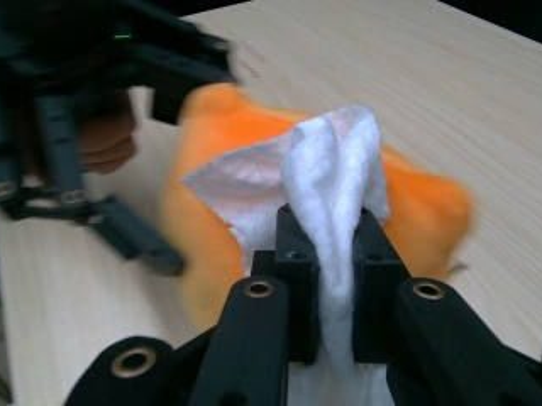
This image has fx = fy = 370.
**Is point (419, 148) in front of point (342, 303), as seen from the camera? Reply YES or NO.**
NO

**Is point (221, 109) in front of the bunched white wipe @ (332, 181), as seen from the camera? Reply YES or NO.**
NO

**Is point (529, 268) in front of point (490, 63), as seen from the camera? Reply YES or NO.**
YES

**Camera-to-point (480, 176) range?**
~28.9 cm

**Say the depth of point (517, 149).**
~31.0 cm

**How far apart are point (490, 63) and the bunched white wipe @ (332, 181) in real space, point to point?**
~42.8 cm

